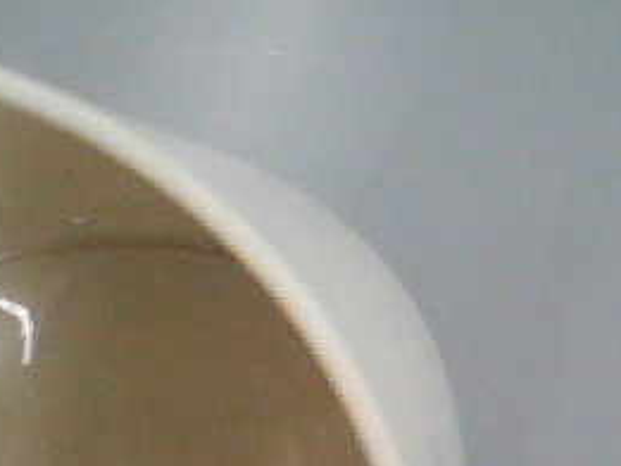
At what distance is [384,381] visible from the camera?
104 millimetres

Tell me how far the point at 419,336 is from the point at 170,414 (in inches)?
2.67

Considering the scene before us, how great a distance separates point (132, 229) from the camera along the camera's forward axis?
0.590ft

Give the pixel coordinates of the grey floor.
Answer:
(603, 74)

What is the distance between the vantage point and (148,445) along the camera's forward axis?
7.69 inches

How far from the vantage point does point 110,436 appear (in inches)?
7.73

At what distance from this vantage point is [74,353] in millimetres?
193

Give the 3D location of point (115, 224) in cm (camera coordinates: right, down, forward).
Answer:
(-2.8, -0.1, 17.7)

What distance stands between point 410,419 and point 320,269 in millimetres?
16

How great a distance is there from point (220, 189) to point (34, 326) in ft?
0.30

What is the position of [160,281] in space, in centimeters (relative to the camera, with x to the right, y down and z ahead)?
(-2.3, 0.8, 18.9)

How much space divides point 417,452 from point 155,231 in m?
0.09

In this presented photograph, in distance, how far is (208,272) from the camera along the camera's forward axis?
189 millimetres

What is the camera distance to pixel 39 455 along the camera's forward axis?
19.7 cm

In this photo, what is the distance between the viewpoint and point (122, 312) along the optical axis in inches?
7.51
